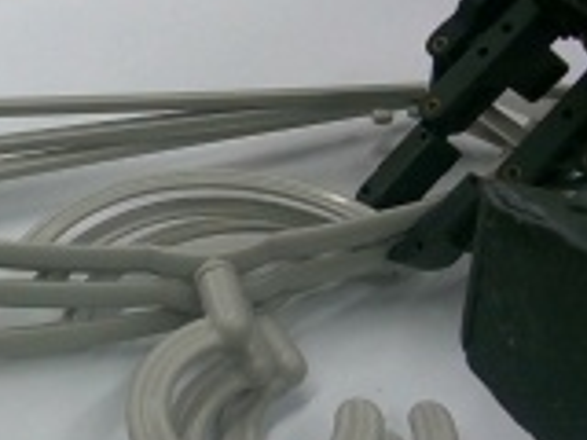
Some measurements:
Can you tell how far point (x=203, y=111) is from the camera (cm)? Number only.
34.4
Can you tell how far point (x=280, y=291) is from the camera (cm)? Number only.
28.6
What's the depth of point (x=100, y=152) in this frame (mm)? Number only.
326
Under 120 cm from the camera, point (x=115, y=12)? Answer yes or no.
yes
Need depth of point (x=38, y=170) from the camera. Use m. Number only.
0.314
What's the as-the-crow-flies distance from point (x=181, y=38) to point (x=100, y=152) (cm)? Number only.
16.7
